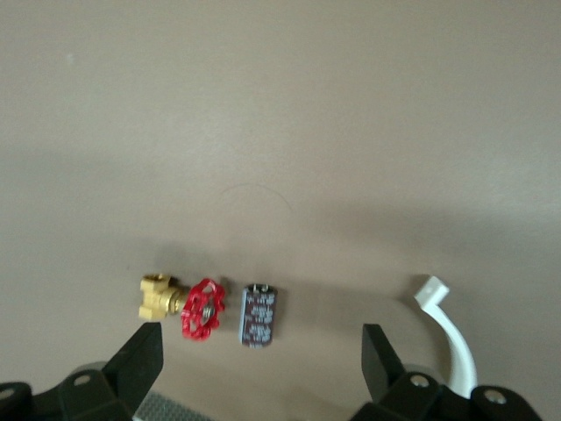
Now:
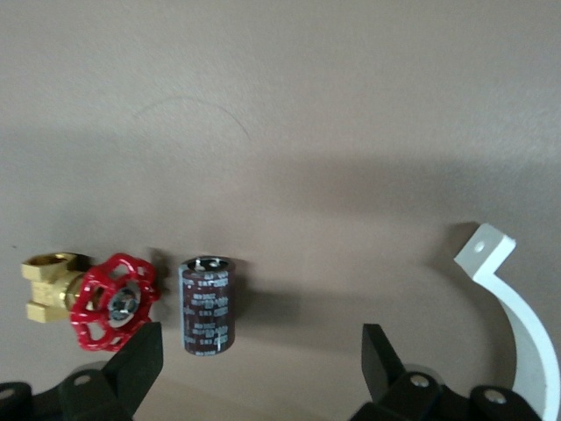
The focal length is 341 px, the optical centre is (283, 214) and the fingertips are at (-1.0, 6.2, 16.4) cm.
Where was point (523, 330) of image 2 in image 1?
[455, 345]
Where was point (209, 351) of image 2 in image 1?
[258, 345]
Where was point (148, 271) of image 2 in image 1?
[221, 290]
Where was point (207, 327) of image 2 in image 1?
[259, 329]
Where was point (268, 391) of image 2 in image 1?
[290, 379]
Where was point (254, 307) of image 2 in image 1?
[286, 319]
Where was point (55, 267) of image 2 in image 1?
[162, 283]
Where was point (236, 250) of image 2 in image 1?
[277, 281]
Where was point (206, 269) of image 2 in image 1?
[260, 292]
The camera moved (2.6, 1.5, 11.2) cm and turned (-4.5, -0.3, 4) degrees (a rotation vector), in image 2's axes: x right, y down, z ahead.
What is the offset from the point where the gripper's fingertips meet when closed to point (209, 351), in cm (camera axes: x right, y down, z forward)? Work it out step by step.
Match in image 1: (258, 345)
Lens distortion: small
Corrected for the turn = (258, 345) rotated by (4.5, 0.3, -4) degrees = (268, 316)
Parallax in x = 268 − 209 = 59 px
Pixels from centre = 268 − 283 = -15 px
Depth = (focal length × move right − pixels from centre × move ahead) ÷ parallax = (341 × 2.6 − (-15) × 11.2) ÷ 59 = (886.6 − (-168)) ÷ 59 = 1054.6 ÷ 59 = 17.9 cm
Right of the camera = (x − centre x) × depth ÷ focal length = (209 − 283) × 17.9 ÷ 341 = -3.9 cm
Down from the camera = (y − centre y) × depth ÷ focal length = (351 − 214) × 17.9 ÷ 341 = 7.2 cm
From the fingertips = (right, down, depth) − fingertips = (-3.9, 7.2, 17.9) − (-1.0, 6.2, 16.4) = (-2.9, 1.0, 1.5) cm
Between the fingers? maybe
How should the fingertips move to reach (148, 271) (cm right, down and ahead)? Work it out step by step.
Match in image 1: (221, 290)
Lens distortion: small
Corrected for the turn = (221, 290) rotated by (4.5, 0.3, -4) degrees = (228, 266)
Parallax in x = 228 − 148 = 80 px
Pixels from centre = 228 − 283 = -55 px
Depth = (focal length × move right − pixels from centre × move ahead) ÷ parallax = (341 × 2.6 − (-55) × 11.2) ÷ 80 = (886.6 − (-616)) ÷ 80 = 1502.6 ÷ 80 = 18.8 cm
Right of the camera = (x − centre x) × depth ÷ focal length = (148 − 283) × 18.8 ÷ 341 = -7.4 cm
Down from the camera = (y − centre y) × depth ÷ focal length = (271 − 214) × 18.8 ÷ 341 = 3.1 cm
From the fingertips = (right, down, depth) − fingertips = (-7.4, 3.1, 18.8) − (-1.0, 6.2, 16.4) = (-6.4, -3.1, 2.4) cm
Between the fingers? no
